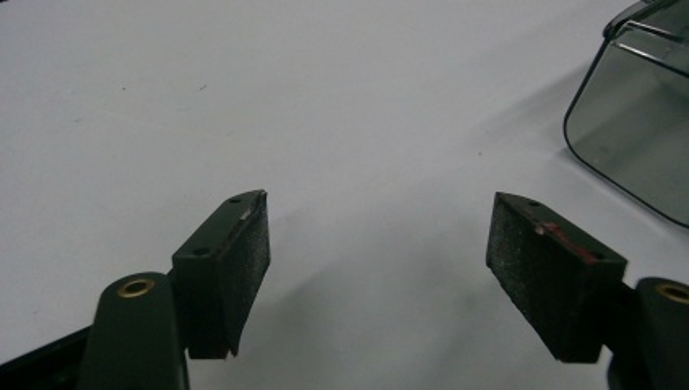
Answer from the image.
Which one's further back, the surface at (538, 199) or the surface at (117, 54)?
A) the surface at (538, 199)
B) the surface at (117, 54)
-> B
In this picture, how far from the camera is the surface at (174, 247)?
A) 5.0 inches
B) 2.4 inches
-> A
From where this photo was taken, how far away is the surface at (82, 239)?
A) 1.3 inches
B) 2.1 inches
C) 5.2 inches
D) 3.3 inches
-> C
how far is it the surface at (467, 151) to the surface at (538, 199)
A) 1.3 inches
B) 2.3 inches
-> A
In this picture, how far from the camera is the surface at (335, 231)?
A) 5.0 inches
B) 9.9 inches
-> A
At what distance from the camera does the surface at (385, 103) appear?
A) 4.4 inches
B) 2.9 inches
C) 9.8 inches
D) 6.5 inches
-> D
